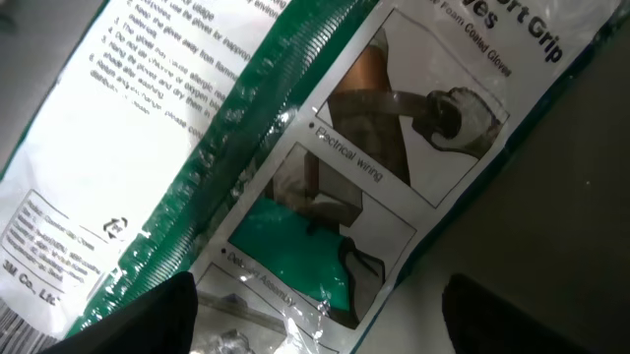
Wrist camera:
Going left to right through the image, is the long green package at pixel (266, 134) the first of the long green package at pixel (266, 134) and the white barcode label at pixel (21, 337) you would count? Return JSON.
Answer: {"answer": "no"}
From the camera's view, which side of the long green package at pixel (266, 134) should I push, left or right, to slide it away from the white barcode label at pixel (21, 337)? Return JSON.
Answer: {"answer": "left"}
